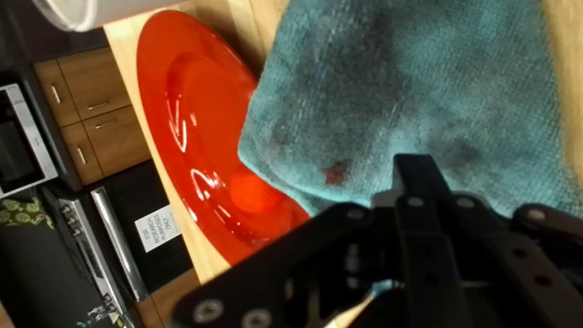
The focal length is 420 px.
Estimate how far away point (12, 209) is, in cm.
248.1
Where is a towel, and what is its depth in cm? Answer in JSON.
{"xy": [408, 68], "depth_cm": 16.7}
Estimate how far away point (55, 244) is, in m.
2.619
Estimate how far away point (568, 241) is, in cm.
10.8
